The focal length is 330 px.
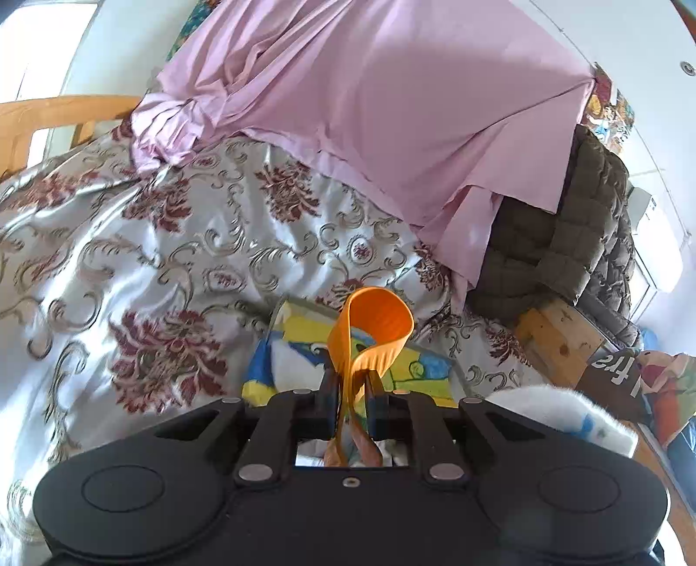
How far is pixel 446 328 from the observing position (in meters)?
0.757

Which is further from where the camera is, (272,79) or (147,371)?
(272,79)

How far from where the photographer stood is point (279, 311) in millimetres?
497

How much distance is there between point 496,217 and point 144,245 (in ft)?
2.699

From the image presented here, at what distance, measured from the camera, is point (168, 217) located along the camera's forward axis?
1.524 ft

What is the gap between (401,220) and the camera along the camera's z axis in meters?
0.795

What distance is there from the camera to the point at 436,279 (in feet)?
2.464

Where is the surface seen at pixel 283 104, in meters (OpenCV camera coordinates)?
(-0.204, -0.581, 0.827)

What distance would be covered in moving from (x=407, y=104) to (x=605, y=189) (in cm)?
64.8

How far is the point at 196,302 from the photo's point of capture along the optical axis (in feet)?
1.376

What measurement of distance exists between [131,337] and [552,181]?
37.48 inches

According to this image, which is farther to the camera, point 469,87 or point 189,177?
point 469,87

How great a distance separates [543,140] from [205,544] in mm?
1028

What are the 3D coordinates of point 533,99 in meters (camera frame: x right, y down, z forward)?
(0.678, -0.750, 0.900)

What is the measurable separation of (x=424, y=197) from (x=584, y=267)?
21.60 inches

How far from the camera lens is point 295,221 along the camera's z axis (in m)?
0.620

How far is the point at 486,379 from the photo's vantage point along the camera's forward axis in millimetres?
617

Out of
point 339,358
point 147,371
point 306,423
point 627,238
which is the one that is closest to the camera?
point 306,423

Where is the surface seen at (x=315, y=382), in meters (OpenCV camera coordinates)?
(-0.045, 0.098, 0.385)

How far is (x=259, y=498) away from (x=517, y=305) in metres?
0.861

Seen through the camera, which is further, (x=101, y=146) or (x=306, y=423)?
(x=101, y=146)

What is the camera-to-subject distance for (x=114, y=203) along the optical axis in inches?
13.35

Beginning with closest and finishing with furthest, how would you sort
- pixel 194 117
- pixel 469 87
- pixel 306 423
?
pixel 306 423, pixel 194 117, pixel 469 87
